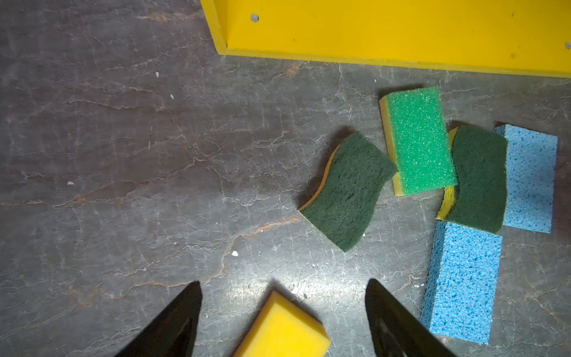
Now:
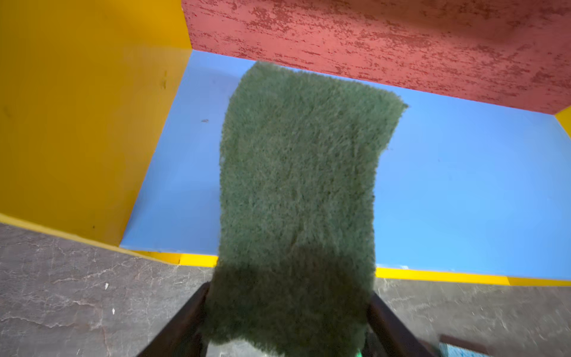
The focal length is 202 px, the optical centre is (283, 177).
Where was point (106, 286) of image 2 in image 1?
[157, 74]
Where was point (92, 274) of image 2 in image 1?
[139, 63]
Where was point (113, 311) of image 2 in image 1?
[172, 96]
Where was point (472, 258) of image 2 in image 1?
out of view
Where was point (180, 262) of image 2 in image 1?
[228, 49]
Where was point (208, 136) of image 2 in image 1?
out of view
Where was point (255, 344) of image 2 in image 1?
moved
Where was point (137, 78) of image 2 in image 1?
out of view
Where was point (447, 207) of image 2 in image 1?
out of view
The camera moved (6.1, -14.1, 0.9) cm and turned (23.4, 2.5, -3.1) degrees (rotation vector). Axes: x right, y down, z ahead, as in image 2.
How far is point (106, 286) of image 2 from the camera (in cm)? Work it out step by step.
Same point in image 1: (157, 74)
Lens distortion: small, but non-square pixels can throw off triangulation
Depth by eye: about 24.2 cm
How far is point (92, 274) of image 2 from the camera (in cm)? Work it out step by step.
Same point in image 1: (139, 63)
Lens distortion: small, but non-square pixels can throw off triangulation
Depth by eye: about 24.5 cm
